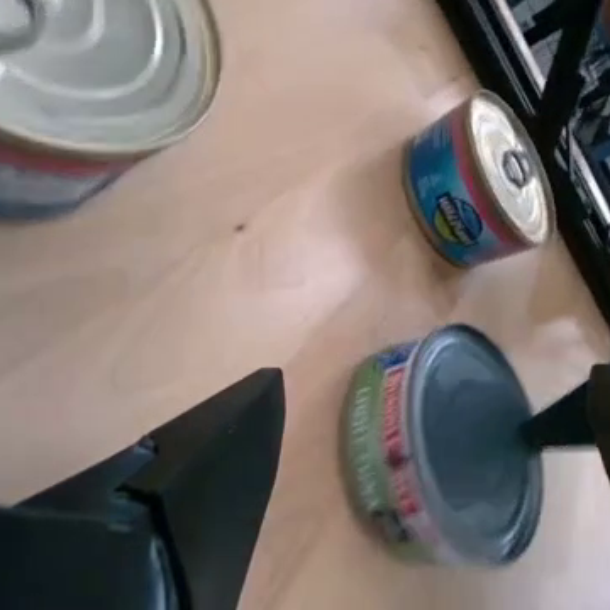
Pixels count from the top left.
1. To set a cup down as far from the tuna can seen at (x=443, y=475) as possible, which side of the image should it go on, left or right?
Left
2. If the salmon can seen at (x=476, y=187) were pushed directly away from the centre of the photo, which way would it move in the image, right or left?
Right
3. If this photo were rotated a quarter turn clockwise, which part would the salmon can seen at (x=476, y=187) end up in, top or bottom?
Bottom
